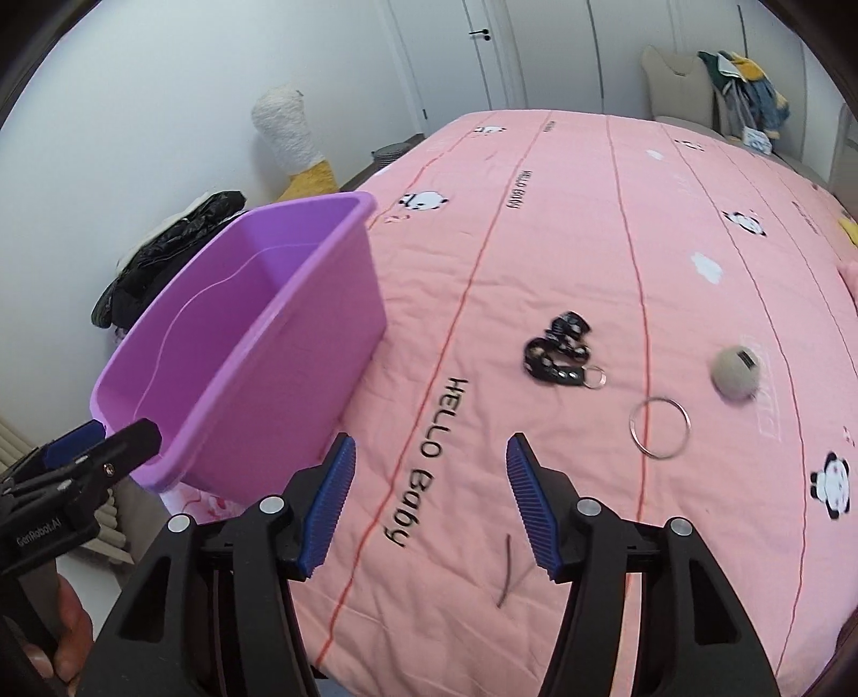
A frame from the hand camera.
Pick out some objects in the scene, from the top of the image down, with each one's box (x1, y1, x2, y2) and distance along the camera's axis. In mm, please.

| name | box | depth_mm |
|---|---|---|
| purple plastic bin | [91, 192, 386, 506] | 205 |
| black beaded keychain | [524, 312, 606, 389] | 361 |

